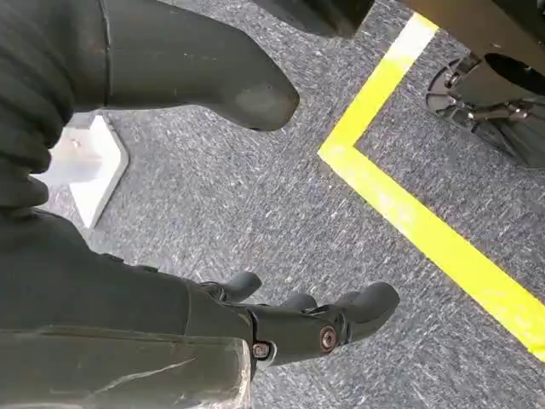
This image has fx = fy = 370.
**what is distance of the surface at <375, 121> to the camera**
67.7 centimetres from the camera.

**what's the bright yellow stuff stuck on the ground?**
floor marking tape

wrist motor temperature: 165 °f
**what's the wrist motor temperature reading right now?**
the wrist motor is reading 165 °f.

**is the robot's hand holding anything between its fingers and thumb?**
no, there's nothing between them.

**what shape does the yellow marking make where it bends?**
it makes an angled corner, like an l or a v.

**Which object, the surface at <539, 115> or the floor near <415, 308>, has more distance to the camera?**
It's the floor near <415, 308>.

